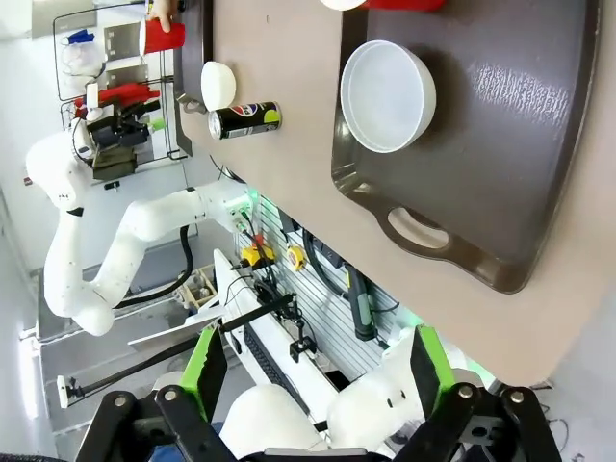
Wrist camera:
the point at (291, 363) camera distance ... 112.5 centimeters
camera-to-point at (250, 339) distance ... 138.8 centimeters
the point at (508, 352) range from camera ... 33.4 centimeters
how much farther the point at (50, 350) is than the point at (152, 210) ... 208.8 centimeters
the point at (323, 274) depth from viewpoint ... 89.7 centimeters
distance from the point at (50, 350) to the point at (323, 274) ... 386.0 centimeters
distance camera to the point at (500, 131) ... 27.9 centimeters
